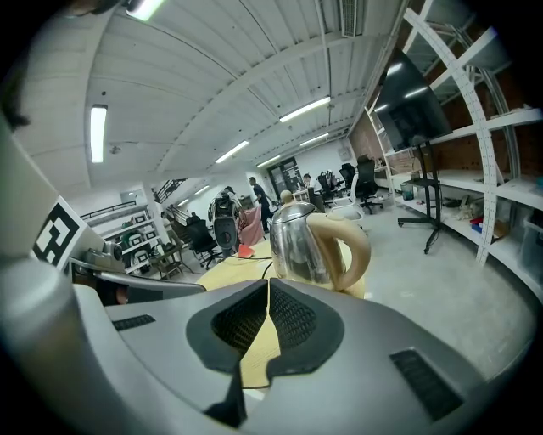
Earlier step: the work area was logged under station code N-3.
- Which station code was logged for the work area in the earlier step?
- The work area was logged under station code N-3.
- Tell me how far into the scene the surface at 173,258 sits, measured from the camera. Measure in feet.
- 8.0 ft
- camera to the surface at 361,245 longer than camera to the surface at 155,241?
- no
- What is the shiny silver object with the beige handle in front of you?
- A kettle
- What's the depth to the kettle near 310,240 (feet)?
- 0.7 ft
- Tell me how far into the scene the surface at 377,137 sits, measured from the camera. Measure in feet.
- 8.8 ft
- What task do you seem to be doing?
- Reaching for the kettle
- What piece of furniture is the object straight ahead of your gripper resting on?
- Table
